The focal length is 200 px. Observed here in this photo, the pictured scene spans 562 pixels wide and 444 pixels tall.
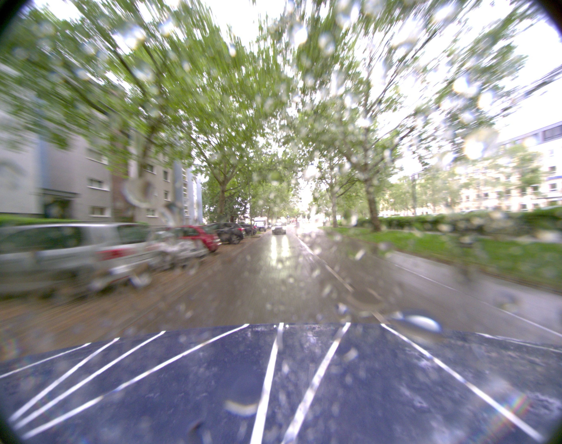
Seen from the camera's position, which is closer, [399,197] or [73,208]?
[73,208]

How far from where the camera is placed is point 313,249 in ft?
38.8

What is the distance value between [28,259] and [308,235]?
21991 mm

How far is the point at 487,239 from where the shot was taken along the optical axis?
39.4 ft

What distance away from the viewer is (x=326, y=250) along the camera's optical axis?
1155 cm

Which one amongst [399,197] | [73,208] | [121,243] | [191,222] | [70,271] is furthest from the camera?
[399,197]

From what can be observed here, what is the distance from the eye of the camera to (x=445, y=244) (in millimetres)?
10771

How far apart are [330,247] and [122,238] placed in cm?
1080

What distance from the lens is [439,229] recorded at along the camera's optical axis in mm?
17615

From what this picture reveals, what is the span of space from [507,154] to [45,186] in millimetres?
51077

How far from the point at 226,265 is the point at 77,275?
180 inches

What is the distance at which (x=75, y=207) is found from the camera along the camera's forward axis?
17.4 m

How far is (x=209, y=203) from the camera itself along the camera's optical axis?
59694 millimetres

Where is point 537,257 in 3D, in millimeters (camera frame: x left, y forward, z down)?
(-8789, 6794, 1131)

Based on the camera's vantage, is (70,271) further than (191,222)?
No

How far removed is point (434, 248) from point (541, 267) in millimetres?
3866

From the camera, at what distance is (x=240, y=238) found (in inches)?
575

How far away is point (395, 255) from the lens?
405 inches

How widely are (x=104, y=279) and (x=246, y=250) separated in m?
8.26

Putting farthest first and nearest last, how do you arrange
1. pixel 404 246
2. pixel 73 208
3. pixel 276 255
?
pixel 73 208 > pixel 404 246 > pixel 276 255

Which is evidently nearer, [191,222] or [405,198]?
[191,222]

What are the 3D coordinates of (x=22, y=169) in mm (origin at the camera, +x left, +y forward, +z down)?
(16713, 12703, -3500)

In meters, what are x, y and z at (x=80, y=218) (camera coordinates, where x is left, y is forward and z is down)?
(18.09, 17.75, -0.52)
